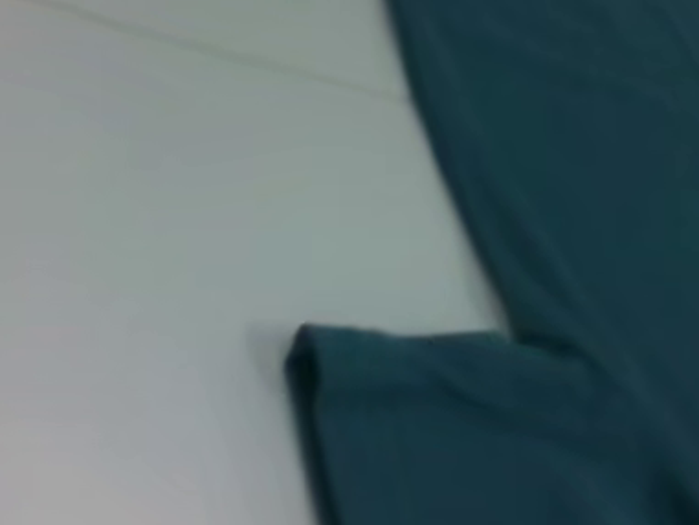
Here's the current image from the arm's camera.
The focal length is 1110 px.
Tell me how far into the scene the spot at 347,507 sits, measured from the camera. Tell me briefly. -> Its depth is about 246 mm.
Looking at this photo, would you say the spot at 610,109 is nearer to the camera than the spot at 232,454? Return a boolean. -> False
Is the spot at 39,311 less than 400 mm from the camera? Return a boolean. -> True
Please report the distance between the lens and the spot at 360,382. Tell me briefly. -> I'd say 273 mm.
How far does the spot at 232,454 sit from the spot at 610,109? Tell me briefly. -> It comes to 257 mm.
What's nearer the camera in this picture, the spot at 364,478 or the spot at 96,156? Tell me briefly. -> The spot at 364,478 is closest.
I'd like to know the distance between the spot at 39,311 and the spot at 364,478. Tell me briefly. -> 82 mm or so.
